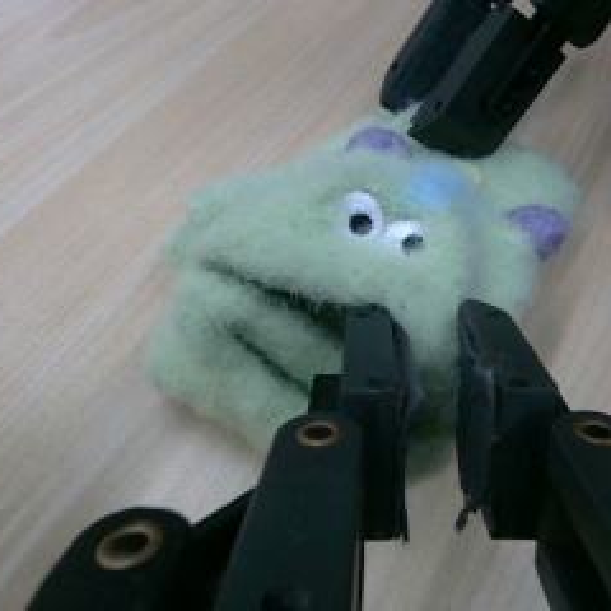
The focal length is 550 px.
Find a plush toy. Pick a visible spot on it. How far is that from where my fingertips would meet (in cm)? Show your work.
Where the fingertips would meet: pixel (426, 342), depth ≈ 11.4 cm
Plush toy: pixel (403, 227), depth ≈ 10.0 cm
Ahead = object depth − fingertip depth = 10.0 − 11.4 = -1.4 cm
Right of the fingertips ≈ -0.5 cm
Down from the fingertips ≈ -2.2 cm
Straight-line distance = √(ahead² + right² + down²) = √((-1.4)² + (-0.5)² + (-2.2)²) = 2.7 cm
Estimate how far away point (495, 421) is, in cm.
7.2
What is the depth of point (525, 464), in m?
0.073
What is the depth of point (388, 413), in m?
0.071
